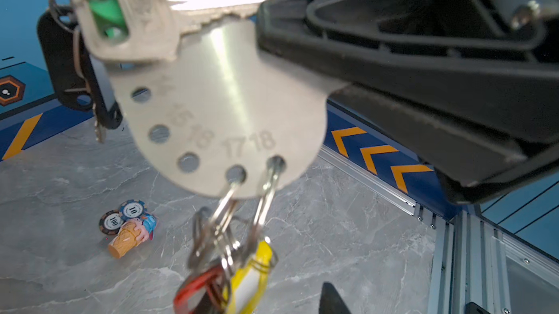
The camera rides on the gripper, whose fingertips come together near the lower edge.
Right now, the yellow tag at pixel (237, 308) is 0.8 in from the gripper tips.
